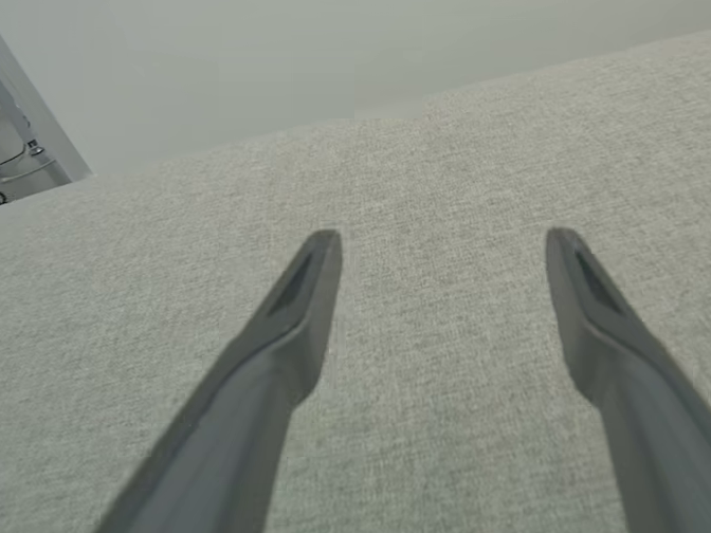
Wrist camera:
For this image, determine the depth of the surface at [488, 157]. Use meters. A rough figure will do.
0.22 m
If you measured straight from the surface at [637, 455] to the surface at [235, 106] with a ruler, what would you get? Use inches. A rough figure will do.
22 in
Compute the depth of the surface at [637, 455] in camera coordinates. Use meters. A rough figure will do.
0.06 m
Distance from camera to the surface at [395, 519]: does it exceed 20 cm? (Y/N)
N
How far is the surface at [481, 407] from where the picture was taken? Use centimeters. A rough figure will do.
14 cm
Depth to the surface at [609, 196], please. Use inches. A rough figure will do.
7 in
